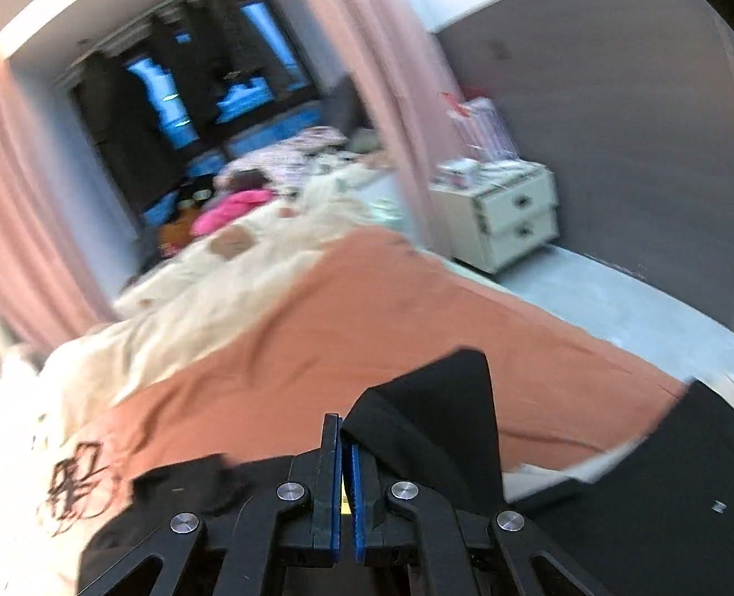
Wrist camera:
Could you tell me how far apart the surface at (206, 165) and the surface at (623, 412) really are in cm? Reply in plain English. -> distance from the surface at (206, 165) to the surface at (623, 412) is roughly 242.5 cm
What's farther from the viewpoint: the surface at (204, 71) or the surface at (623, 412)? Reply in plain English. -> Of the surface at (204, 71) and the surface at (623, 412), the more remote from the camera is the surface at (204, 71).
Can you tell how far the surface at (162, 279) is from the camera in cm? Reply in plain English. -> The surface at (162, 279) lies at roughly 135.9 cm from the camera.
